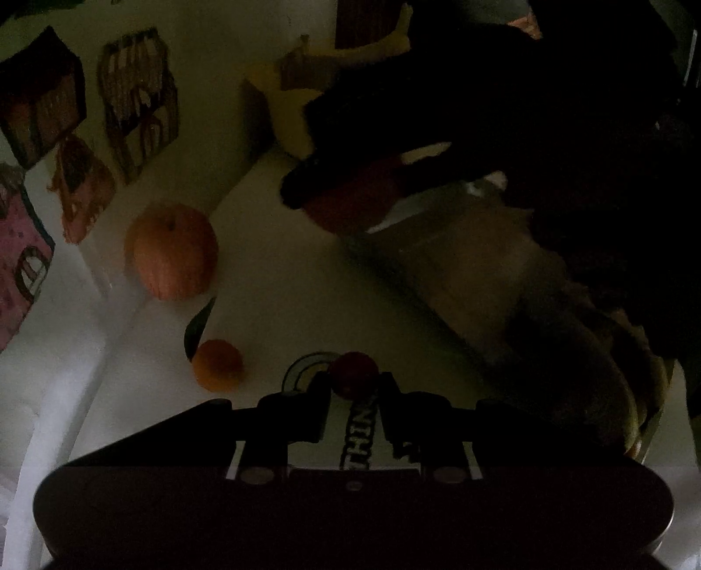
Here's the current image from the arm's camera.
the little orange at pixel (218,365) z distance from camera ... 16.1 centimeters
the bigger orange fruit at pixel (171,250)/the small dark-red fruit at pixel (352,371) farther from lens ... the bigger orange fruit
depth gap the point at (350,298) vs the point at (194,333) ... 5.3 centimeters
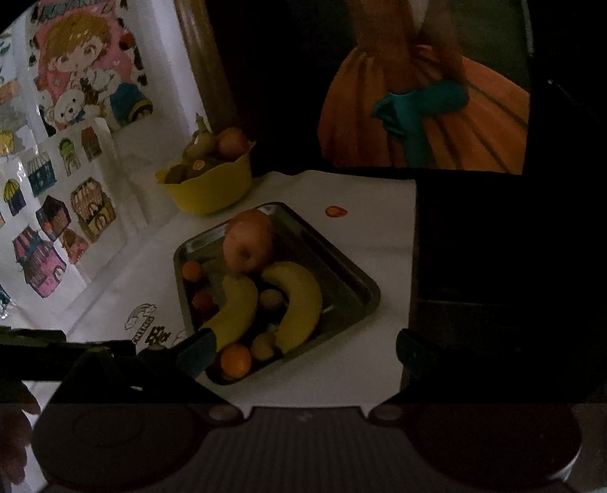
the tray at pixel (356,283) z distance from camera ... 29.9 centimeters
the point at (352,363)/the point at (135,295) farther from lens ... the point at (135,295)
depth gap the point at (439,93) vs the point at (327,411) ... 48.4 centimeters
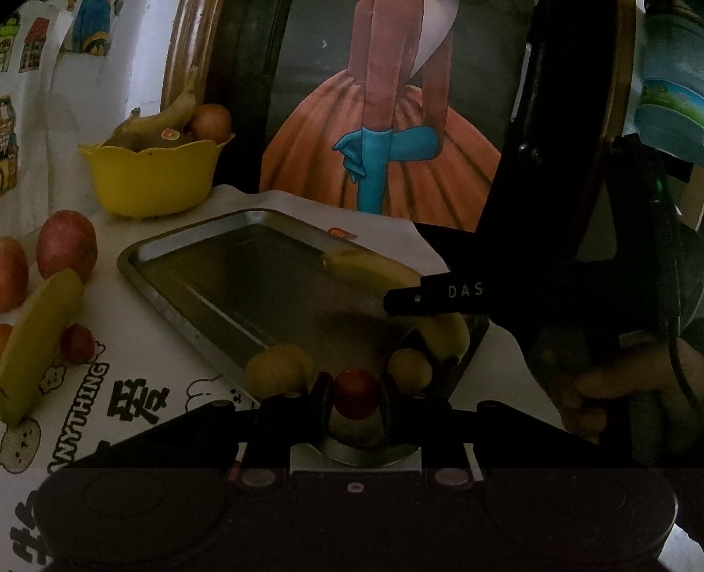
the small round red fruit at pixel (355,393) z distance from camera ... 14.1 centimeters
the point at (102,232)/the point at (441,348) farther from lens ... the point at (102,232)
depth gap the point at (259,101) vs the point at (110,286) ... 37.6 centimeters
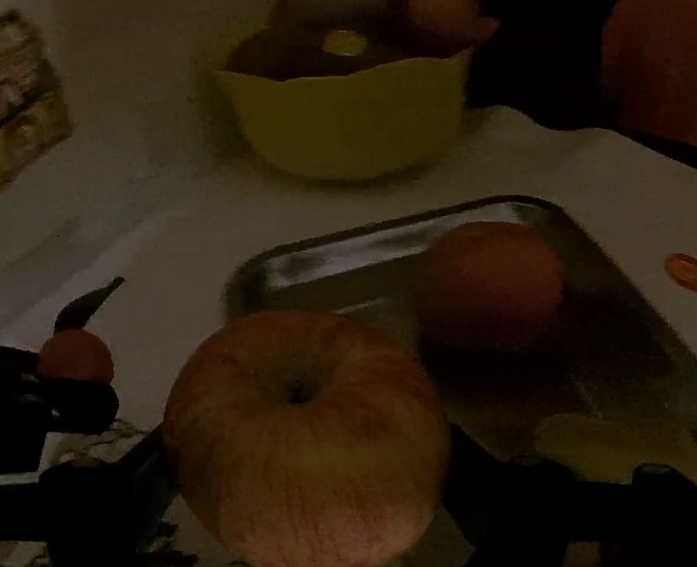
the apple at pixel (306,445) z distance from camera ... 10.2 centimeters
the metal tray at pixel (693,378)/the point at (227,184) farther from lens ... the point at (227,184)
